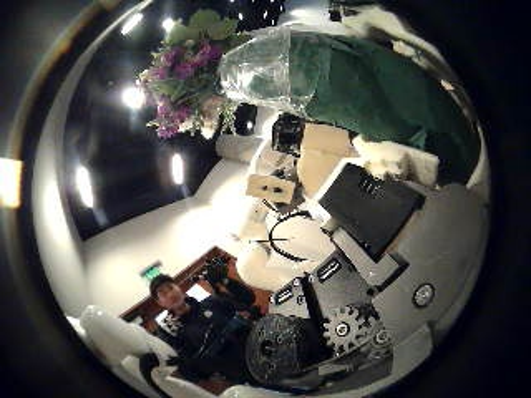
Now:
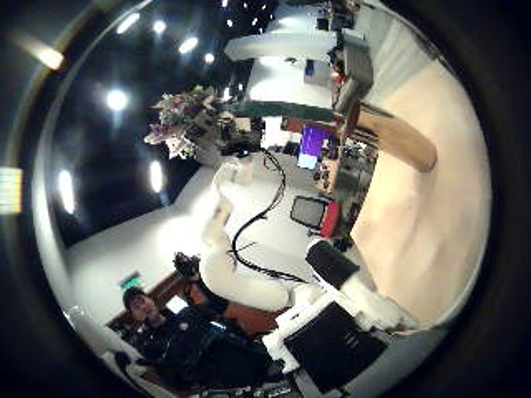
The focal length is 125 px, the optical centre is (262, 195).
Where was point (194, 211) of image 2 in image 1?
[216, 201]
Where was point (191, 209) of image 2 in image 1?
[212, 200]
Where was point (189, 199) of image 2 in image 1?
[211, 190]
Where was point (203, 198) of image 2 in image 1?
[225, 189]
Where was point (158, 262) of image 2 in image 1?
[180, 251]
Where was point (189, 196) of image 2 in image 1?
[211, 187]
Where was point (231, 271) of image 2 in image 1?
[270, 258]
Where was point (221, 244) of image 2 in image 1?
[259, 234]
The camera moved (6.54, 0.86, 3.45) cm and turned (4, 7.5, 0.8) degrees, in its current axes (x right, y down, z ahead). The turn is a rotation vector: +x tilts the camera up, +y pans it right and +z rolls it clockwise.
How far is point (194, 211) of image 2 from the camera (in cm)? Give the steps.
Match in image 1: (216, 201)
Lens distortion: small
Corrected for the turn = (216, 201) rotated by (-4, -7.5, -0.8) degrees = (196, 211)
Shift in x = 196 - 194 = 2 px, too small to triangulate
Depth ≈ 218.8 cm
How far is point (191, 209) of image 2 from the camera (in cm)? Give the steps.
Match in image 1: (212, 200)
Lens distortion: too large to triangulate
Depth ≈ 221.2 cm
